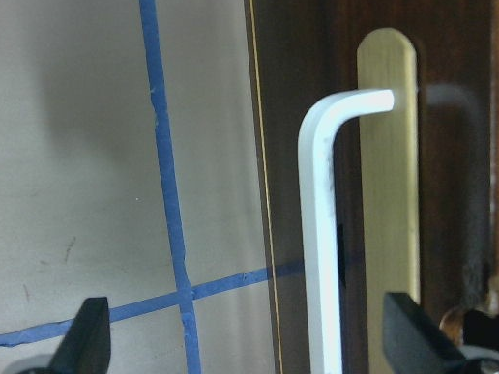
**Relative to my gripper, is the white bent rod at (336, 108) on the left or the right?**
right

